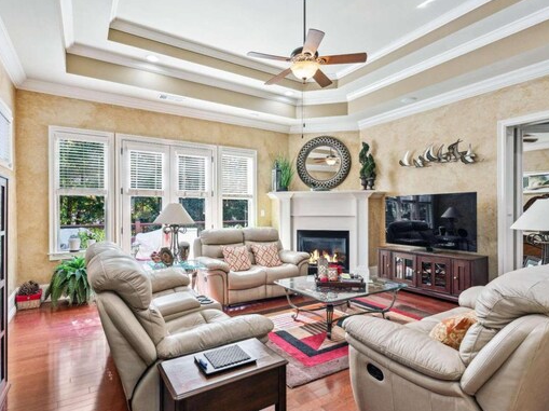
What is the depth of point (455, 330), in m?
1.758
